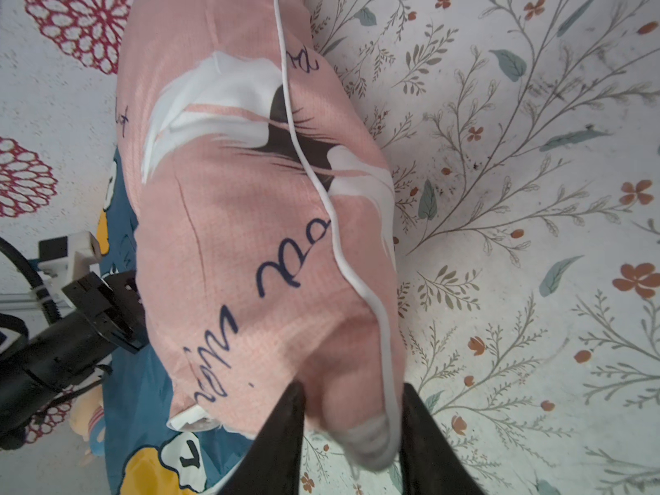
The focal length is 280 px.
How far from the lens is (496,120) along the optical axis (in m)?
0.20

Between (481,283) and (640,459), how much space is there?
115 mm

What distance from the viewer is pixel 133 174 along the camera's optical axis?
0.781 ft

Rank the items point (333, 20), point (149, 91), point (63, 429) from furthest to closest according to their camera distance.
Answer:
point (63, 429) → point (333, 20) → point (149, 91)

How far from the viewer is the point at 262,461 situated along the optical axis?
6.4cm

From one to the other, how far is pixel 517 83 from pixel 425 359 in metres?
0.21

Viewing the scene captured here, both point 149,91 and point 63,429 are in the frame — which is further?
point 63,429

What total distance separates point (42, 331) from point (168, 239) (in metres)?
0.27

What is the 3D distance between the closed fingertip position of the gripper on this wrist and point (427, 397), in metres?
0.15

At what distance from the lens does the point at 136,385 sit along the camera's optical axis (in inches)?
16.49

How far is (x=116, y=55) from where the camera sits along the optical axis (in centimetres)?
48.3

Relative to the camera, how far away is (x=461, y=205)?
210 mm

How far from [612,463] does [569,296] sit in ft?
0.28

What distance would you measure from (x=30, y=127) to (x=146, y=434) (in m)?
0.53

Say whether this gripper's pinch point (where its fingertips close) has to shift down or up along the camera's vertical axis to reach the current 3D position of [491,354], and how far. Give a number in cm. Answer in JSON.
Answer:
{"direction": "down", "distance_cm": 2.1}

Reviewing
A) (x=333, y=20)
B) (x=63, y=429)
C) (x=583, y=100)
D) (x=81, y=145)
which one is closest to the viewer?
(x=583, y=100)

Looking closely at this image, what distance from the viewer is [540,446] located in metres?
0.17

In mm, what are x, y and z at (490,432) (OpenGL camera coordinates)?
(112, -120, -186)

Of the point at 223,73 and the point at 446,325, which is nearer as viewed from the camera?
the point at 223,73

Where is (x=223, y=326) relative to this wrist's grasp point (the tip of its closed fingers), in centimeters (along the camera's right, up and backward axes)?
(-4.5, 2.3, -0.7)

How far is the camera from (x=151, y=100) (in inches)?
8.38

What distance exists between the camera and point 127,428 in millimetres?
414

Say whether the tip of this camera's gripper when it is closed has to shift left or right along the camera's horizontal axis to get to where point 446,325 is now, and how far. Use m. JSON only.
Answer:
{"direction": "right", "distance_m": 0.084}

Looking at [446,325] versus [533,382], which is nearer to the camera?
[533,382]

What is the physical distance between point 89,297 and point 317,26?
38.2 cm

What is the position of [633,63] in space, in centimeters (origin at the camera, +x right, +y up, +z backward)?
(18.0, 10.2, -14.9)

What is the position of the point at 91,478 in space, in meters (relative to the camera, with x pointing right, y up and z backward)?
(-0.551, -0.501, -0.696)
